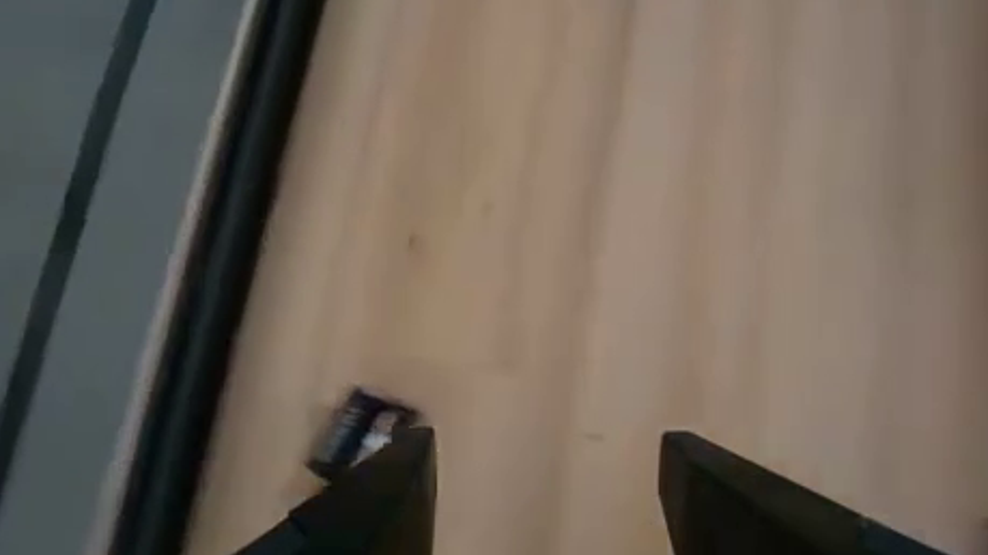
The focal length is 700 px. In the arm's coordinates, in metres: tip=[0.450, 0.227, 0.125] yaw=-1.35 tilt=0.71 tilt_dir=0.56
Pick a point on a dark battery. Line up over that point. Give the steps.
Dark battery: pixel (371, 416)
Spot straight below the gripper: (621, 513)
Gap right in the image ≈ -0.082 m
Gap up in the image ≈ 0.034 m
Image right, in the arm's axes = (cos(yaw), sin(yaw)) = (cos(-1.35), sin(-1.35)) = (0.219, -0.976)
Image up, in the arm's axes = (-sin(yaw), cos(yaw)) = (0.976, 0.219)
Move = gap right · image right + gap up · image up = -0.082 · (0.219, -0.976) + 0.034 · (0.976, 0.219) = (0.015, 0.087) m
Target = tip + move = (0.450, 0.227) + (0.015, 0.087) = (0.465, 0.314) m
Length of the move = √(0.015² + 0.087²) = 0.088 m
Lined up to begin with (within 0.02 m)? 0.088 ≥ 0.02, so no
